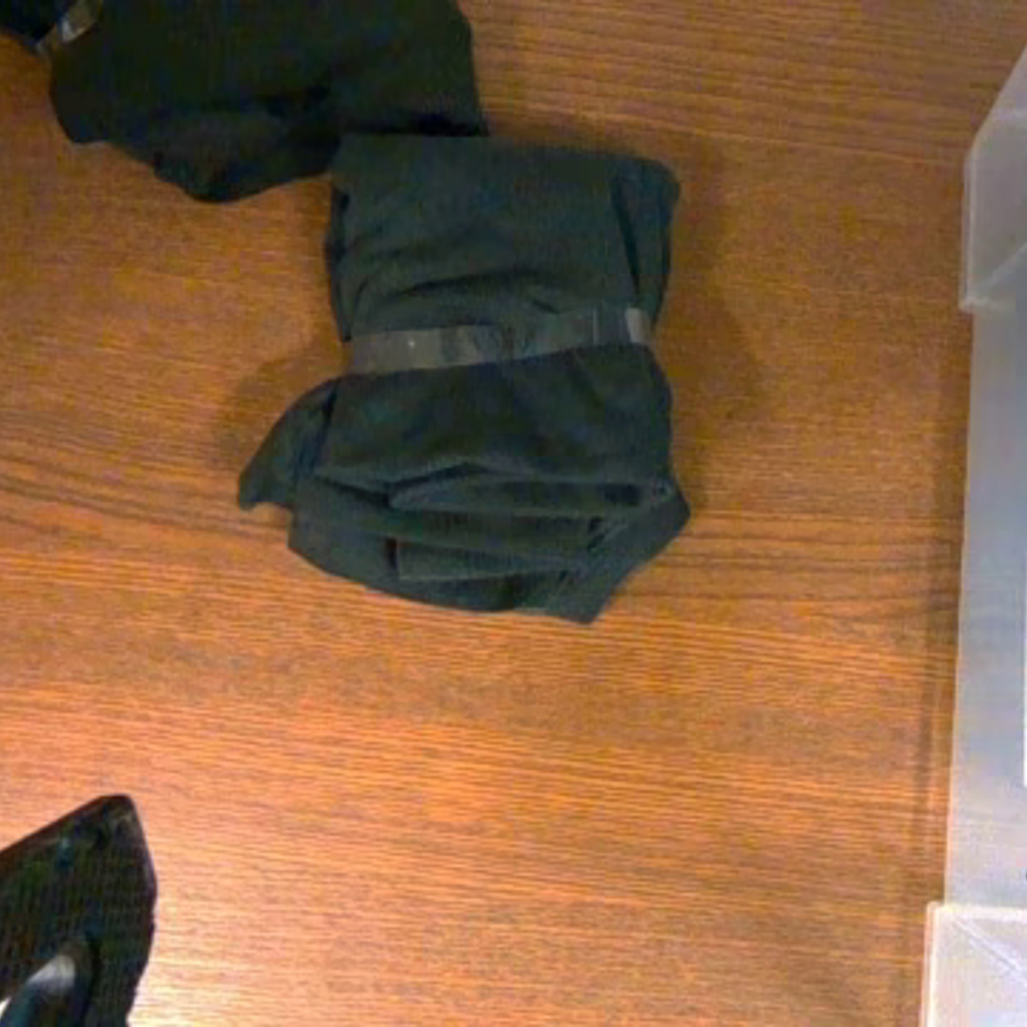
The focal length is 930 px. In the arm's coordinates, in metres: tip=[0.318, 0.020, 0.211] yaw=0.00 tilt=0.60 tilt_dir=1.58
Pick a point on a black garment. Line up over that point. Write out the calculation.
Black garment: at (469, 474)
Spot straight below the gripper: (608, 709)
Offset right in the picture ~ -0.044 m
Offset up in the picture ~ 0.074 m
Picture right, in the arm's axes = (cos(yaw), sin(yaw)) = (cos(0.00), sin(0.00)) = (1.000, 0.000)
Picture up, in the arm's axes = (-sin(yaw), cos(yaw)) = (0.000, 1.000)
Move = offset right * picture right + offset up * picture up = -0.044 * (1.000, 0.000) + 0.074 * (0.000, 1.000) = (-0.044, 0.074) m
Goal = tip + move = (0.318, 0.020) + (-0.044, 0.074) = (0.274, 0.094) m
Distance to move = sqrt((-0.044)**2 + 0.074**2) = 0.086 m
Lined up to begin with (within 0.02 m)? 0.086 >= 0.02, so no
